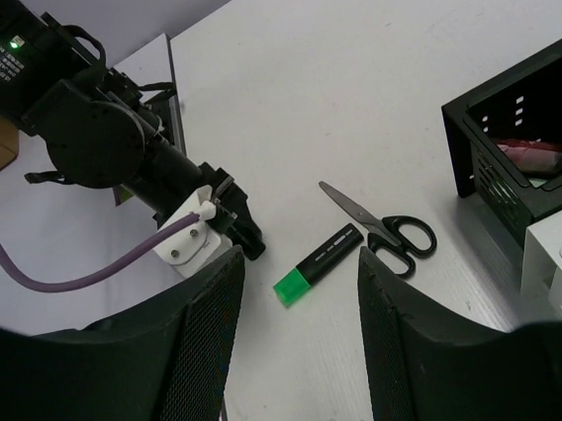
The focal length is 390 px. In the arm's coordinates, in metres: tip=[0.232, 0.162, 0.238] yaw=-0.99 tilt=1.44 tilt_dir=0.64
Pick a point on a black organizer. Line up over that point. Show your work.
Black organizer: at (534, 156)
Spot straight below the gripper: (407, 360)
Offset right in the picture ≈ 0.129 m
Offset up in the picture ≈ 0.136 m
Picture right, in the arm's axes = (cos(yaw), sin(yaw)) = (cos(-0.99), sin(-0.99)) = (0.549, -0.836)
Picture up, in the arm's axes = (-sin(yaw), cos(yaw)) = (0.836, 0.549)
Move = offset right · picture right + offset up · picture up = 0.129 · (0.549, -0.836) + 0.136 · (0.836, 0.549) = (0.185, -0.033) m
New position = tip + move = (0.232, 0.162) + (0.185, -0.033) = (0.417, 0.129) m
Length of the move = √(0.185² + (-0.033)²) = 0.188 m
Lined up before moving (within 0.02 m)? 0.188 ≥ 0.02, so no
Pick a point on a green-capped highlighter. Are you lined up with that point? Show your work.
Green-capped highlighter: at (317, 264)
Spot straight below the gripper: (407, 360)
Offset right in the picture ≈ -0.077 m
Offset up in the picture ≈ 0.095 m
Picture right, in the arm's axes = (cos(yaw), sin(yaw)) = (cos(-0.99), sin(-0.99)) = (0.549, -0.836)
Picture up, in the arm's axes = (-sin(yaw), cos(yaw)) = (0.836, 0.549)
Move = offset right · picture right + offset up · picture up = -0.077 · (0.549, -0.836) + 0.095 · (0.836, 0.549) = (0.037, 0.117) m
New position = tip + move = (0.232, 0.162) + (0.037, 0.117) = (0.269, 0.279) m
Length of the move = √(0.037² + 0.117²) = 0.123 m
Lined up (within 0.02 m)? 0.123 ≥ 0.02, so no
